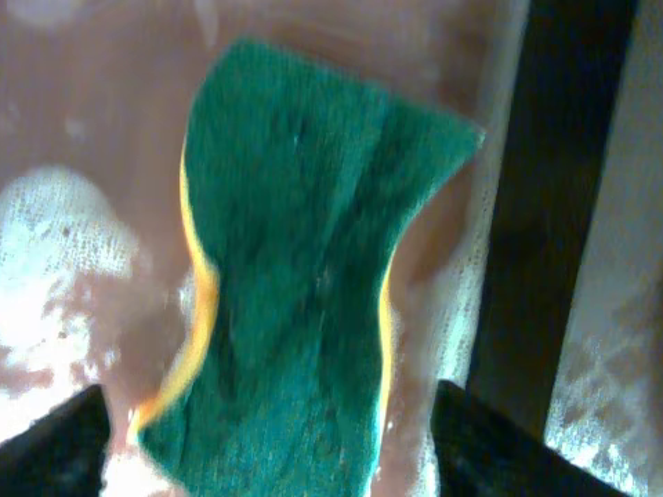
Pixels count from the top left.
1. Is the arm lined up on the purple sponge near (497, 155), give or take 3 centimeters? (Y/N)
This image doesn't seem to have a purple sponge in it.
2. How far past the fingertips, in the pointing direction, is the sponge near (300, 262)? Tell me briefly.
3.2 centimeters or so.
